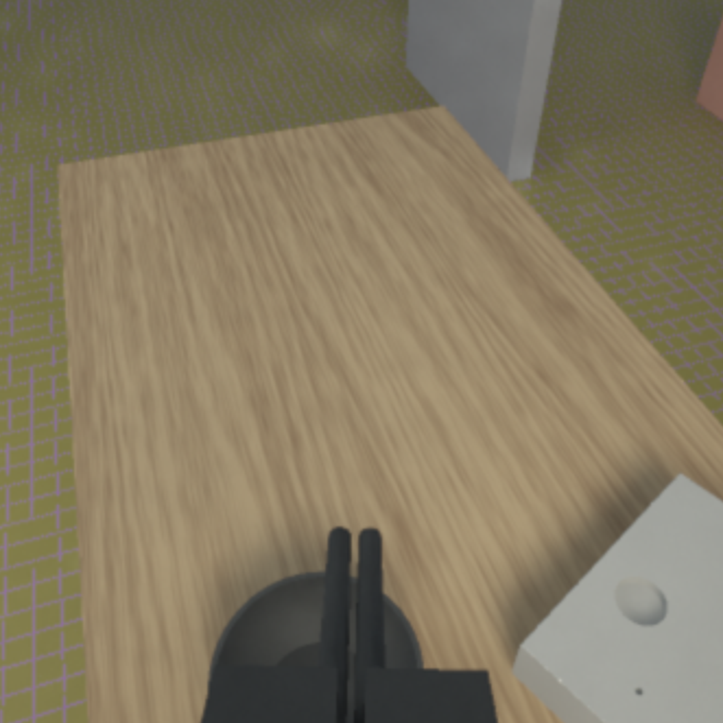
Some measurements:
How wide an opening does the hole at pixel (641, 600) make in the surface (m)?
0.034
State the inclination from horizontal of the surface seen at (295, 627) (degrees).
46
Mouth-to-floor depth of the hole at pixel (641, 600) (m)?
0.008
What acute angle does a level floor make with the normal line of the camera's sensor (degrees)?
46
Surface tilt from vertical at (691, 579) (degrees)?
90
